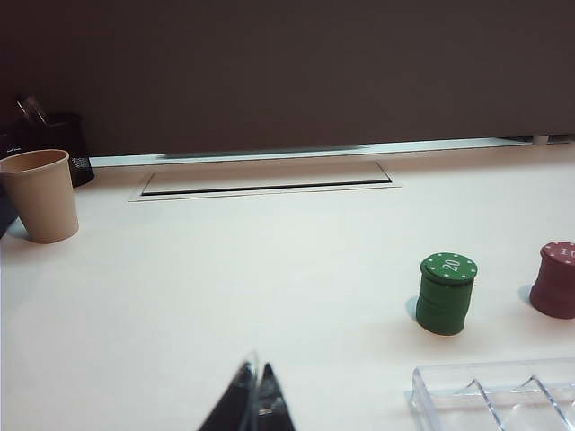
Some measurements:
the point at (137, 74) depth	62.5 centimeters.
distance from the point at (307, 323) to the point at (425, 191)	32.2 centimeters.
camera proximity the point at (307, 323) vs the point at (133, 111)	The point at (307, 323).
the point at (413, 308) vs the point at (425, 191) nearer	The point at (413, 308).
camera-to-point at (38, 267) distance	43.4 centimeters.
the point at (413, 308) distance from the point at (137, 74)	52.8 centimeters.
camera depth of the point at (31, 292)	39.6 centimeters.
